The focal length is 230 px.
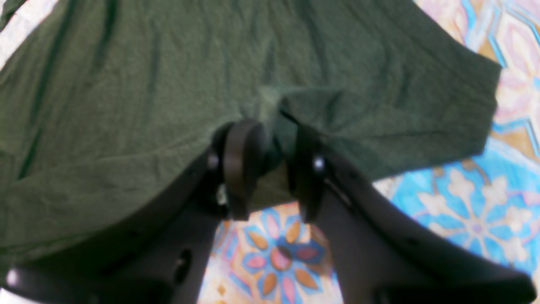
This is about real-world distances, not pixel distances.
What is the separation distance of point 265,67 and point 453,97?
0.132 metres

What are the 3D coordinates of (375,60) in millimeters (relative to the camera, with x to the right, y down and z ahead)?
(74, -65, 161)

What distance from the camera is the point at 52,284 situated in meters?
0.040

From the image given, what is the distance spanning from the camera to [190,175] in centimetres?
8.3

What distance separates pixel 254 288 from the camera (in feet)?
0.583

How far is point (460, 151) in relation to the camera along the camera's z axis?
13.9 centimetres

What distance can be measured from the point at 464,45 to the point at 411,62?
0.100 feet

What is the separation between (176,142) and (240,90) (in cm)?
7.6

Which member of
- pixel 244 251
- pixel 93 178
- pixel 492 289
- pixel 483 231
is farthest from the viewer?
pixel 93 178

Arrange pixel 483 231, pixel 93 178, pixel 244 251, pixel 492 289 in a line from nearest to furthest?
pixel 492 289
pixel 483 231
pixel 244 251
pixel 93 178

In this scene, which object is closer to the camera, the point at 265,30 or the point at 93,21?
the point at 265,30

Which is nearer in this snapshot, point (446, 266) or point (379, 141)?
point (446, 266)

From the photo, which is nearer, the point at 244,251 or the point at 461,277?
the point at 461,277

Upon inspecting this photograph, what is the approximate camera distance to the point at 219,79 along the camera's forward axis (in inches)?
8.16

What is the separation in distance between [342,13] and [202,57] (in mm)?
126

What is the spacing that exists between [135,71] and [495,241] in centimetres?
32.9

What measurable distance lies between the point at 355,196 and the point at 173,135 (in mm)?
193

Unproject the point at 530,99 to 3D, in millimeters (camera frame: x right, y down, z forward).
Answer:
(150, -30, 130)

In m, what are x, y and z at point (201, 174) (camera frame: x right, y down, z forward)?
(-0.025, 0.008, 0.083)

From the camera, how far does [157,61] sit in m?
0.237

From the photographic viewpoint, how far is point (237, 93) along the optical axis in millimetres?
199

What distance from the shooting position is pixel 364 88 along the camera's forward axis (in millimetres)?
161

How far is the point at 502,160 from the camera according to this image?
0.434 feet
